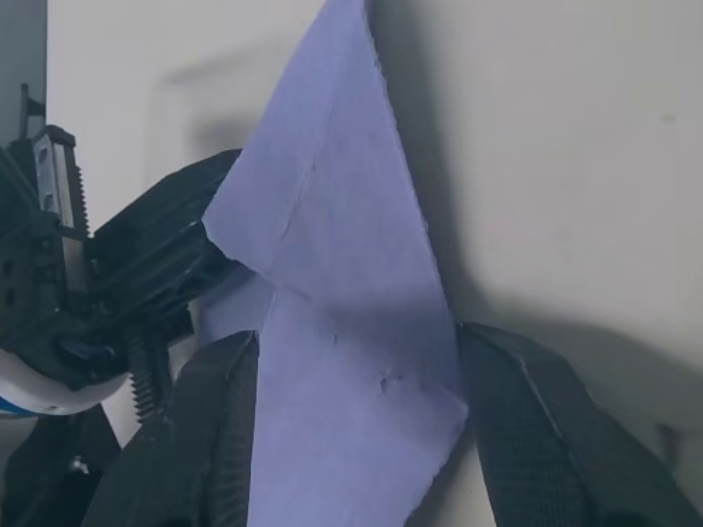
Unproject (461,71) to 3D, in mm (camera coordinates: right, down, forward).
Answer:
(22, -38, 113)

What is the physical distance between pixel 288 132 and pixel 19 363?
111 millimetres

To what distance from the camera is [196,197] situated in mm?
157

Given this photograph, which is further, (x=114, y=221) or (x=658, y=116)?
(x=114, y=221)

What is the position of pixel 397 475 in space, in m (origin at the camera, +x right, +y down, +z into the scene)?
(0.009, 0.043, 0.110)

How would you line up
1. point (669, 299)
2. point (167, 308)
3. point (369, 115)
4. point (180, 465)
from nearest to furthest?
point (180, 465)
point (669, 299)
point (369, 115)
point (167, 308)

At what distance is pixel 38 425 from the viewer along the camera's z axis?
0.896ft

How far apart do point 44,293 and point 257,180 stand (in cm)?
6.9

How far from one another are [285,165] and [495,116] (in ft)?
0.160

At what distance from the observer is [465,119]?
0.367 feet

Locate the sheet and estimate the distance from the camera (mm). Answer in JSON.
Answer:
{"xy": [342, 318], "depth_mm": 127}

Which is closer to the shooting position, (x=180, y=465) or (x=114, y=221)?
(x=180, y=465)

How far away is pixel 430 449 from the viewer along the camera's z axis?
10.5cm

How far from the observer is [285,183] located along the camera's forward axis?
0.436 ft

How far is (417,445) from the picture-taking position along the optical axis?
0.350ft

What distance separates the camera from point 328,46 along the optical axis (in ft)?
0.403

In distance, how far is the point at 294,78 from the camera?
0.126 metres
